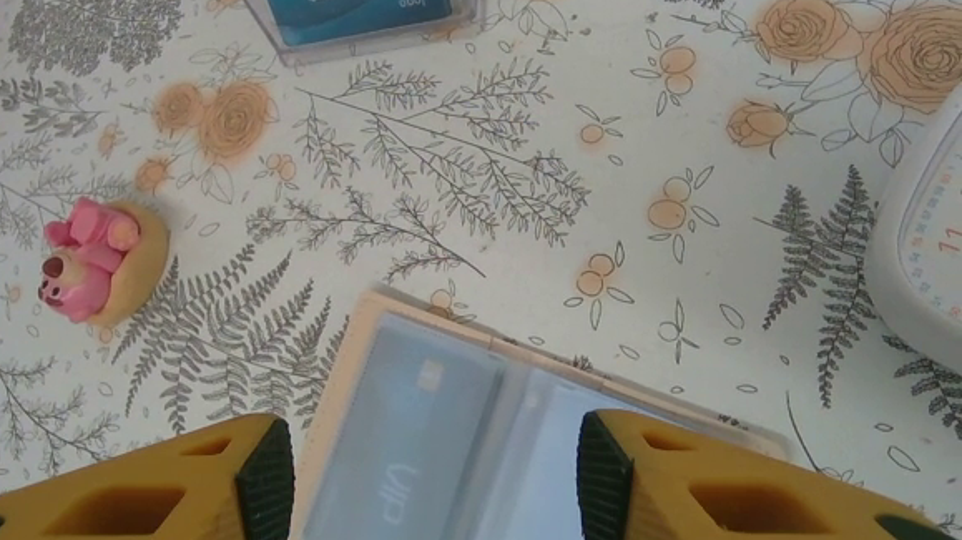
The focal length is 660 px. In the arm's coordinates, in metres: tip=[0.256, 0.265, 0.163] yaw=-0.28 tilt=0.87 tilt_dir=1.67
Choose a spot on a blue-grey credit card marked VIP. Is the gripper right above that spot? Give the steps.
Blue-grey credit card marked VIP: pixel (397, 466)
Going straight down, the gripper lands at: (613, 437)
Offset right in the picture: about -0.078 m
Offset up in the picture: about -0.010 m
Picture right, in the arm's axes = (cos(yaw), sin(yaw)) = (cos(-0.28), sin(-0.28)) = (0.961, -0.276)
Picture up, in the arm's axes = (-sin(yaw), cos(yaw)) = (0.276, 0.961)
Move = offset right * picture right + offset up * picture up = -0.078 * (0.961, -0.276) + (-0.010) * (0.276, 0.961) = (-0.078, 0.012) m
New position = tip + move = (0.256, 0.265) + (-0.078, 0.012) = (0.178, 0.277) m
Distance to move = sqrt((-0.078)^2 + 0.012^2) = 0.079 m
Lined up (within 0.02 m)? 0.079 >= 0.02, so no
